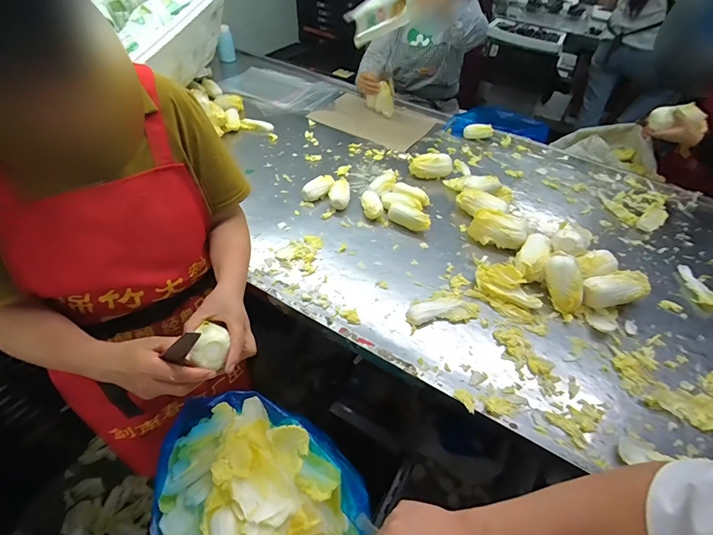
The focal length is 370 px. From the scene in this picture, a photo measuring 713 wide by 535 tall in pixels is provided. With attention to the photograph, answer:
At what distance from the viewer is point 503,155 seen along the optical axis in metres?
1.334

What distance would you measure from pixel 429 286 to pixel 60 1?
75.7 centimetres

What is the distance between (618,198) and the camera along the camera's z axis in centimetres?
123.4

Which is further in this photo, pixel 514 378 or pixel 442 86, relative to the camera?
pixel 442 86

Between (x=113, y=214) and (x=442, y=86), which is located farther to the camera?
(x=442, y=86)

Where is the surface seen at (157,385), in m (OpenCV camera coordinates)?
(-0.250, 0.149, 0.466)

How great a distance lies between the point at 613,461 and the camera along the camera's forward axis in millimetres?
634

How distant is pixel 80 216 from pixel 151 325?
0.741 feet

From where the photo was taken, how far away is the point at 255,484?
0.594 meters

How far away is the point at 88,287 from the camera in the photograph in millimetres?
559

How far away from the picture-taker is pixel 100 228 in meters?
0.526

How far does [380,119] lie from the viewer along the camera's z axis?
150.4 centimetres

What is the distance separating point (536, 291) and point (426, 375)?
39.0 cm

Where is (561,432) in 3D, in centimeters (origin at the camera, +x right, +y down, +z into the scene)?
(36.1, 29.0, 65.2)

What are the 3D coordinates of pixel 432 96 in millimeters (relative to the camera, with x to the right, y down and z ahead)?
(337, -760, 1643)

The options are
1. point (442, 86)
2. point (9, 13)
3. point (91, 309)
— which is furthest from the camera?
point (442, 86)

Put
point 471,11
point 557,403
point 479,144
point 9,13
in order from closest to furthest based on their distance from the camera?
point 9,13
point 557,403
point 471,11
point 479,144

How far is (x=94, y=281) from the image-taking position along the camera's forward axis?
1.824 feet

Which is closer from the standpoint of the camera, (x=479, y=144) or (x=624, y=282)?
(x=624, y=282)

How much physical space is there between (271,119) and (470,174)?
74.3cm

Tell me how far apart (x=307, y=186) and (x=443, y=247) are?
40.8 centimetres

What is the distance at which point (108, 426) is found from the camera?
0.759 metres

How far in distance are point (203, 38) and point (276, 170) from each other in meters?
0.549
